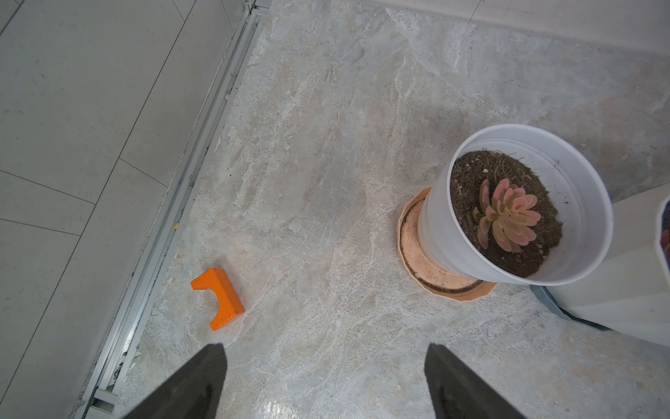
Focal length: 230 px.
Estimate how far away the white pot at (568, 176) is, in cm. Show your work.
True size ≈ 13.5 cm
Edges: (511, 282), (522, 125)
Size in the image = √((522 − 511)² + (282 − 125)²) = 157 px
Distance from the camera = focal length × true size ÷ size in the image = 230 × 13.5 ÷ 157 = 19.8 cm
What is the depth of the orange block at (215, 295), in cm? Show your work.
True size ≈ 5.9 cm
Edges: (204, 272), (229, 322)
Size in the image = √((229 − 204)² + (322 − 272)²) = 56 px
Distance from the camera = focal length × true size ÷ size in the image = 230 × 5.9 ÷ 56 = 24.2 cm
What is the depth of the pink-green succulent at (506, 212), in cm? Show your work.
True size ≈ 5.6 cm
Edges: (503, 249), (510, 184)
Size in the image = √((510 − 503)² + (249 − 184)²) = 65 px
Distance from the camera = focal length × true size ÷ size in the image = 230 × 5.6 ÷ 65 = 19.8 cm
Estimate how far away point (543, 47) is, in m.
0.375
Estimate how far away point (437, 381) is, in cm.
8.3
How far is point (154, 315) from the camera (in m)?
0.284
